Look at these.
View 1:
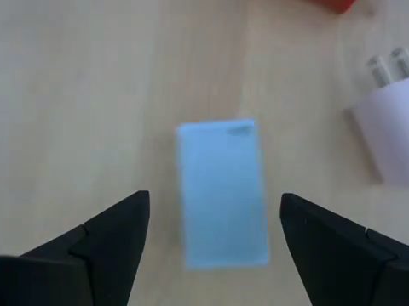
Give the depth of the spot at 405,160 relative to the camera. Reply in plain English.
Seen from the camera, the spot at 405,160 lies at a depth of 11.6 centimetres.
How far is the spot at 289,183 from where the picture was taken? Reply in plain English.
Relative to the camera, the spot at 289,183 sits at a depth of 13.5 centimetres.
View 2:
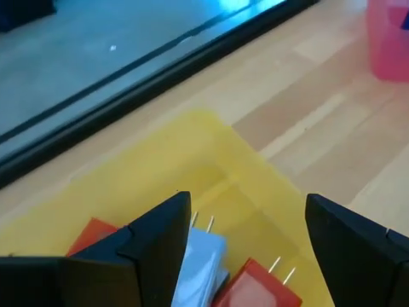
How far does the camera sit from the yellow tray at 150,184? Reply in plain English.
The range from the camera to the yellow tray at 150,184 is 27.6 centimetres.
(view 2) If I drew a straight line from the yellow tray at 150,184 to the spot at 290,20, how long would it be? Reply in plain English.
The segment joining the yellow tray at 150,184 and the spot at 290,20 has a length of 32.3 centimetres.
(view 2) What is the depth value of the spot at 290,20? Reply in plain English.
From where the picture was taken, the spot at 290,20 is about 40.9 centimetres away.
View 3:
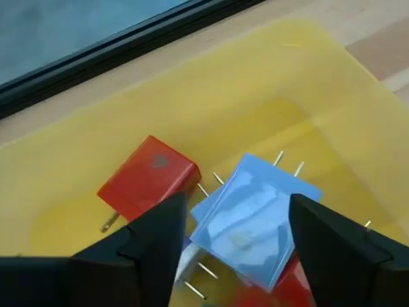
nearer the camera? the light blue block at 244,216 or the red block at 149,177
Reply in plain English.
When the light blue block at 244,216 and the red block at 149,177 are compared by distance to the camera, the closer is the light blue block.
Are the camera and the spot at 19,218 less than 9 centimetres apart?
no
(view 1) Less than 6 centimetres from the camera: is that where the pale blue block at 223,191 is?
no
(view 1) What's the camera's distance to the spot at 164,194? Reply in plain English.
The camera's distance to the spot at 164,194 comes out to 13.1 centimetres.
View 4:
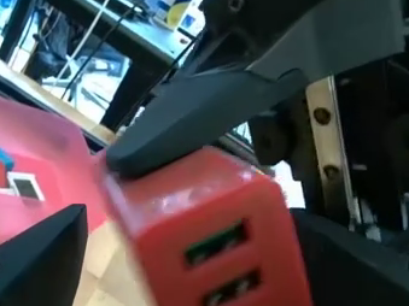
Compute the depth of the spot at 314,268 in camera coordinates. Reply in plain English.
In this image, the depth of the spot at 314,268 is roughly 9.4 centimetres.
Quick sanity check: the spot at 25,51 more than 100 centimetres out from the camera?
yes
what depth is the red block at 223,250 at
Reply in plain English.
Seen from the camera, the red block at 223,250 lies at a depth of 7.6 centimetres.
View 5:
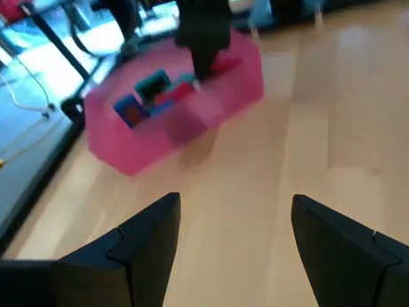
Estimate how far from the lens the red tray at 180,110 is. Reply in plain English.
Relative to the camera, the red tray at 180,110 sits at a depth of 36.1 centimetres.
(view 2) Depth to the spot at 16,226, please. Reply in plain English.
Looking through the camera, the spot at 16,226 is about 27.1 centimetres away.
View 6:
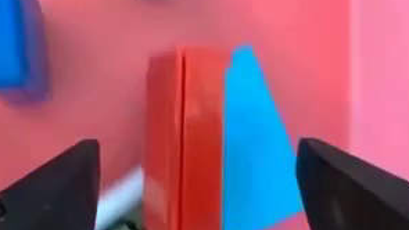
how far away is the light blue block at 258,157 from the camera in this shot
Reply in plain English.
The light blue block at 258,157 appears at a camera distance of 16.0 centimetres.
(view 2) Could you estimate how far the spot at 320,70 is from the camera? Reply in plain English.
The depth of the spot at 320,70 is 34.0 centimetres.
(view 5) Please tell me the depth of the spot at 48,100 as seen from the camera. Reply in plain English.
The depth of the spot at 48,100 is 292.0 centimetres.
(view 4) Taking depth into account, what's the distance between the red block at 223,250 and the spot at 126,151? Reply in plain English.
The real-world distance between the red block at 223,250 and the spot at 126,151 is approximately 2.8 centimetres.
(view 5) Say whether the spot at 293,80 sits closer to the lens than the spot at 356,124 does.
no
